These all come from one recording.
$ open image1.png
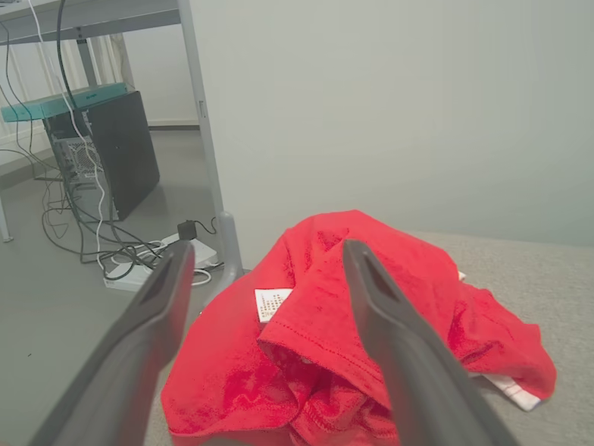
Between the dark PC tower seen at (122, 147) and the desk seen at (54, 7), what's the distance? ~24.7 inches
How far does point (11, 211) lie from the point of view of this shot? ~60.9 inches
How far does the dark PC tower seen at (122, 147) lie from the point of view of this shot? ~52.3 inches
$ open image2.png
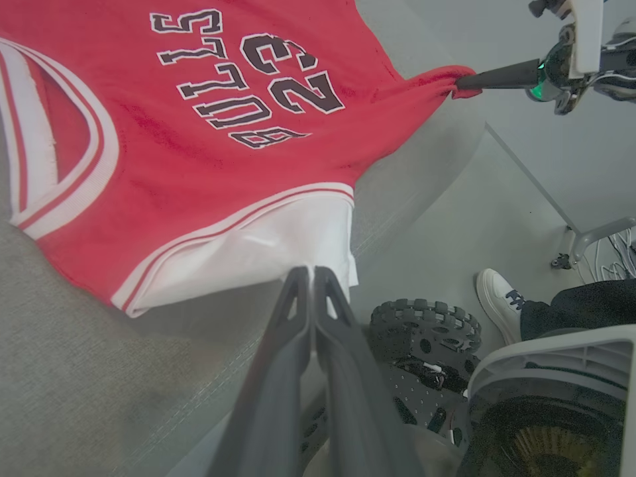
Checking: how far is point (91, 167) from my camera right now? ~7.2 inches
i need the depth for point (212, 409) ~7.5 inches
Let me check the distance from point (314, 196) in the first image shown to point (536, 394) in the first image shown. ~22.1 inches
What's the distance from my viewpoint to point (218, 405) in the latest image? ~7.6 inches
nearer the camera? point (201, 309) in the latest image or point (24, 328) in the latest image point (24, 328) in the latest image
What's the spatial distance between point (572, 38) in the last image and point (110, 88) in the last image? ~13.9 inches
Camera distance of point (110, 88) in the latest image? ~8.2 inches
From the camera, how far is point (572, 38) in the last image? ~10.2 inches
